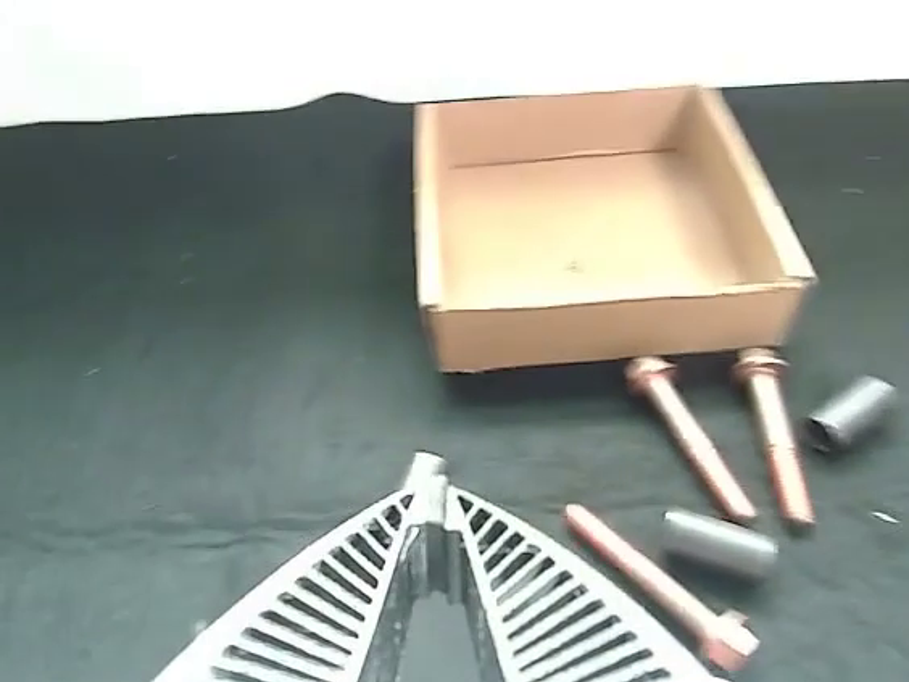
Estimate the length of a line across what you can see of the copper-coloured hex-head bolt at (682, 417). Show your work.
Physical size ≈ 7.7 cm
Opposite edges: (637, 358), (755, 512)
Apparent size = √((755 − 637)² + (512 − 358)²) = 194 px
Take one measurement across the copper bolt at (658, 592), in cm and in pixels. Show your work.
Physical size ≈ 6.4 cm
Opposite edges: (586, 543), (750, 655)
Apparent size = √((750 − 586)² + (655 − 543)²) = 199 px
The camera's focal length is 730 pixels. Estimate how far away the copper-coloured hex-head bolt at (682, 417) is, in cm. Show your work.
Depth = focal length × physical size ÷ apparent size = 730 × 7.7 ÷ 194 = 29.0 cm
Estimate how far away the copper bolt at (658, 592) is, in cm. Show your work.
Depth = focal length × physical size ÷ apparent size = 730 × 6.4 ÷ 199 = 23.5 cm
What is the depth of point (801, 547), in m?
0.270
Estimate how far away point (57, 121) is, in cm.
44.0
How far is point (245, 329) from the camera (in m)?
0.323
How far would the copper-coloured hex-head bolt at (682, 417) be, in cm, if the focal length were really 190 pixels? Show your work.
Depth = focal length × physical size ÷ apparent size = 190 × 7.7 ÷ 194 = 7.5 cm
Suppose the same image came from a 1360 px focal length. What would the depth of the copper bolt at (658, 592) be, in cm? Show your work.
Depth = focal length × physical size ÷ apparent size = 1360 × 6.4 ÷ 199 = 43.7 cm
